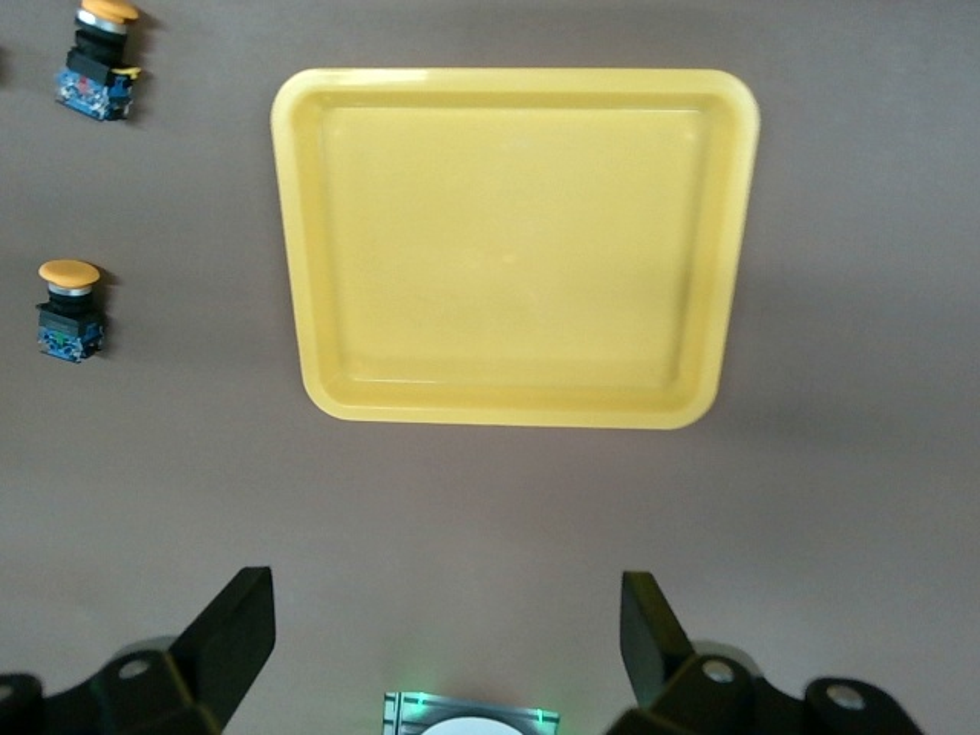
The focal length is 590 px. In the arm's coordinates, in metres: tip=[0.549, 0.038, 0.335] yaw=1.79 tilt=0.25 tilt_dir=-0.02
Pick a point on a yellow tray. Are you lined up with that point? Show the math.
Yellow tray: pixel (515, 238)
Where the gripper would land: (500, 299)
Gap right in the picture ≈ 0.013 m
Gap up in the picture ≈ 0.048 m
Picture right, in the arm's axes = (cos(yaw), sin(yaw)) = (cos(1.79), sin(1.79)) = (-0.217, 0.976)
Picture up, in the arm's axes = (-sin(yaw), cos(yaw)) = (-0.976, -0.217)
Move = gap right * picture right + gap up * picture up = 0.013 * (-0.217, 0.976) + 0.048 * (-0.976, -0.217) = (-0.050, 0.002) m
Target = tip + move = (0.549, 0.038) + (-0.050, 0.002) = (0.499, 0.040) m
Length of the move = sqrt((-0.050)^2 + 0.002^2) = 0.050 m
Lined up (within 0.02 m)? 0.050 >= 0.02, so no
